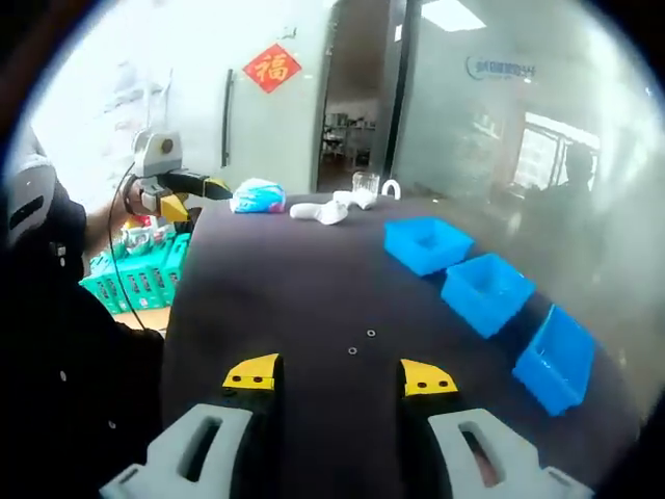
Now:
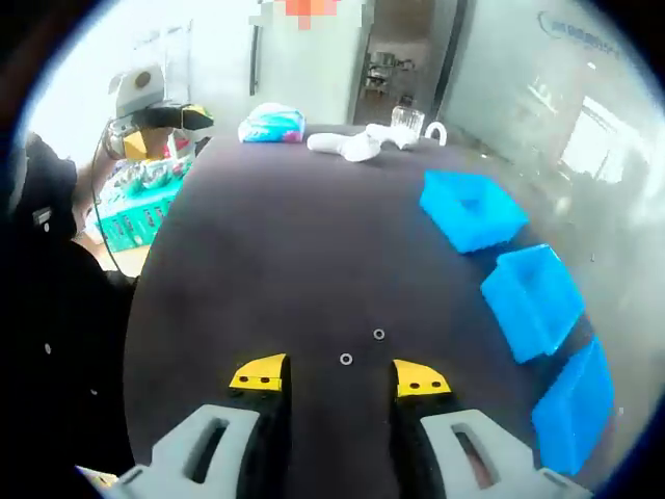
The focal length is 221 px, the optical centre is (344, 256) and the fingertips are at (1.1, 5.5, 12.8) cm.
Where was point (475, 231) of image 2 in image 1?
[430, 258]
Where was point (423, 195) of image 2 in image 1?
[386, 241]
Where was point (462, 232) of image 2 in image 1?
[419, 260]
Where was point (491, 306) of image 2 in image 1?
[451, 305]
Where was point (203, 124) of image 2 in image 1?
[221, 195]
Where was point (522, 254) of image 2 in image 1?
[468, 264]
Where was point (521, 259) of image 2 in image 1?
[468, 268]
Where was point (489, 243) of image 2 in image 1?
[444, 266]
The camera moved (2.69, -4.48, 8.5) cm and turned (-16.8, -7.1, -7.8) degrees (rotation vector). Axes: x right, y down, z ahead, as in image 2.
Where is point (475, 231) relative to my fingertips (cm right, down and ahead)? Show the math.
Match in image 1: (430, 258)
Lens distortion: too large to triangulate
Depth by eye ≈ 23.3 cm
Right of the camera ≈ 15.9 cm
Down from the camera ≈ -3.0 cm
Offset = (right, down, depth) − fingertips = (15.9, -3.0, 23.3) − (1.1, 5.5, 12.8) = (14.8, -8.5, 10.5) cm
Between the fingers? no
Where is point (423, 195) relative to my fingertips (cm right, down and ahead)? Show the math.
Match in image 1: (386, 241)
Lens distortion: too large to triangulate
Depth by eye ≈ 30.2 cm
Right of the camera ≈ 11.6 cm
Down from the camera ≈ -8.9 cm
Offset = (right, down, depth) − fingertips = (11.6, -8.9, 30.2) − (1.1, 5.5, 12.8) = (10.5, -14.4, 17.4) cm
Between the fingers? no
